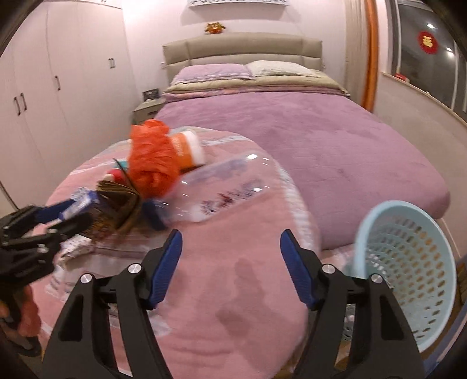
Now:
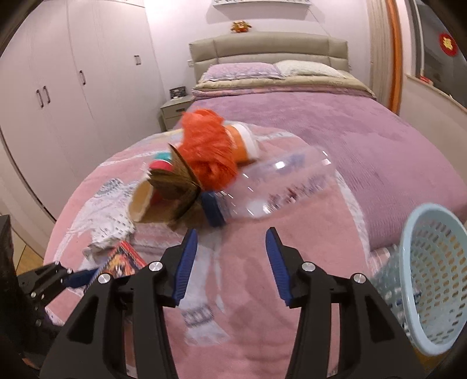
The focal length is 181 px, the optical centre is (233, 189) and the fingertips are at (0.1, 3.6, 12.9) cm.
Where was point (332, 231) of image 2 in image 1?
[271, 233]
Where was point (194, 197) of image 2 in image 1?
[133, 206]
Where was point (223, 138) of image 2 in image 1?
[166, 148]
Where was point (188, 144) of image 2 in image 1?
[135, 154]
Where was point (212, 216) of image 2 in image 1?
[154, 221]
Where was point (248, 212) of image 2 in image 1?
[187, 216]
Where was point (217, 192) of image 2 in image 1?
[158, 199]
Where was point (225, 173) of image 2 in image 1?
[167, 180]
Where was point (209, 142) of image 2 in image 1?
[152, 153]
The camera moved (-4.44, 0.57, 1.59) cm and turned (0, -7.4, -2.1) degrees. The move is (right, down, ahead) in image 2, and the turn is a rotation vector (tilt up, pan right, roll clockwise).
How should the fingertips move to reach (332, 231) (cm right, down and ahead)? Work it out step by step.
In image 1: (271, 233)
Lens distortion: too large to triangulate
Estimated depth ≈ 17.4 cm
Right of the camera ≈ 11.1 cm
Down from the camera ≈ 4.6 cm
Offset = (right, down, depth) − fingertips = (11.1, 4.6, 17.4) − (0.1, 3.6, 12.9) = (11.0, 1.0, 4.5) cm
Is that point where the fingertips would close? no
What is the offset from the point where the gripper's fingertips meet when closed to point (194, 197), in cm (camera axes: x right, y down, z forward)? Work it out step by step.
In image 1: (133, 206)
Lens distortion: too large to triangulate
Estimated depth ≈ 16.1 cm
Right of the camera = (x − centre x) × depth / focal length = (194 − 233) × 16.1 / 181 = -3.5 cm
Down from the camera = (y − centre y) × depth / focal length = (197 − 189) × 16.1 / 181 = 0.7 cm
Offset = (right, down, depth) − fingertips = (-3.5, 0.7, 16.1) − (0.1, 3.6, 12.9) = (-3.6, -2.9, 3.2) cm
Is that point where the fingertips would close? no
